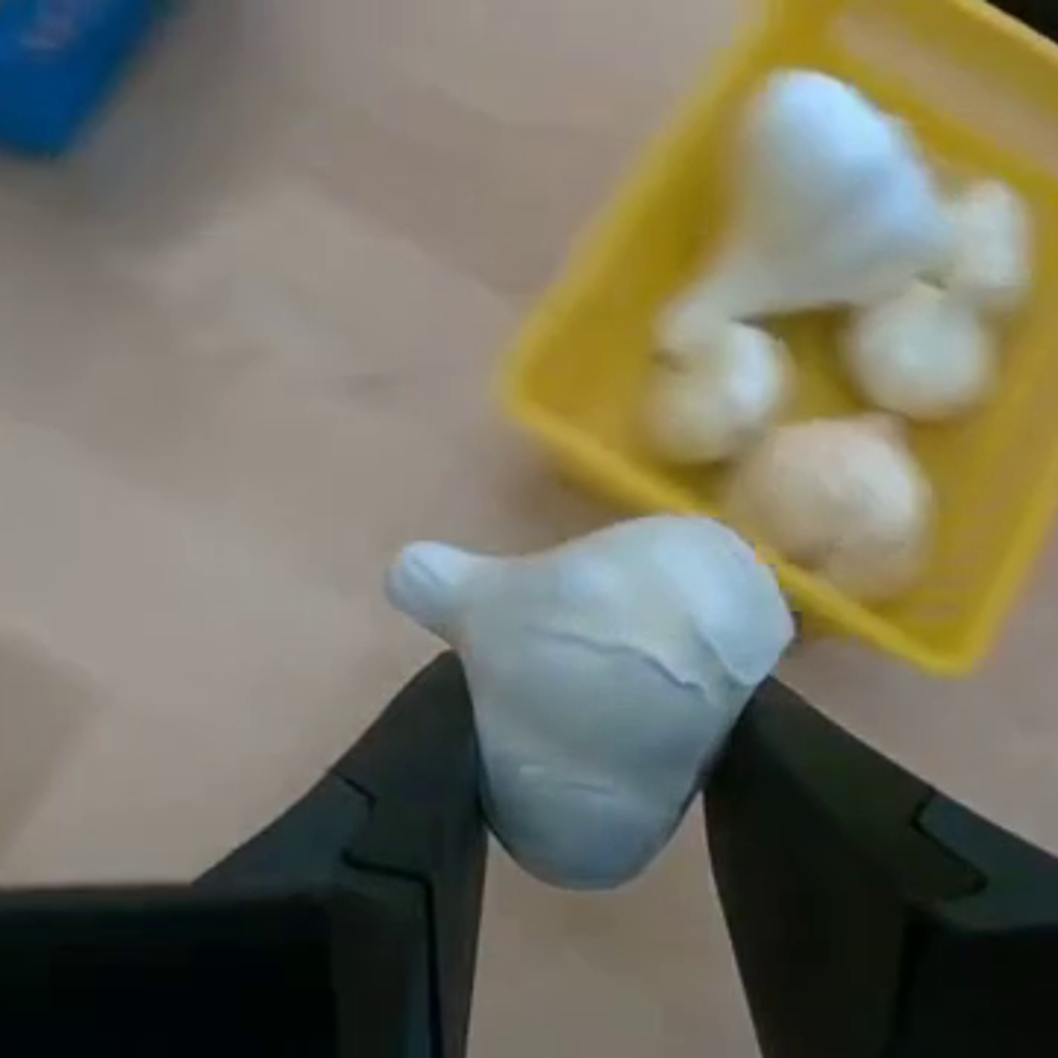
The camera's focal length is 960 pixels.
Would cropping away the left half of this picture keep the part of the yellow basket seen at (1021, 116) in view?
Yes
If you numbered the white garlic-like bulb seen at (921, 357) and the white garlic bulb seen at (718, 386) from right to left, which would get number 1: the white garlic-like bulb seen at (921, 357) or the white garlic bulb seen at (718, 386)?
The white garlic-like bulb
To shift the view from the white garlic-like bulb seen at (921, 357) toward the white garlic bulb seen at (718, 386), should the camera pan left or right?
Left
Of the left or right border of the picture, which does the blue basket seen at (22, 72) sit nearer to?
Left
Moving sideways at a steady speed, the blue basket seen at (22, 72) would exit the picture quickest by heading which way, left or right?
Left
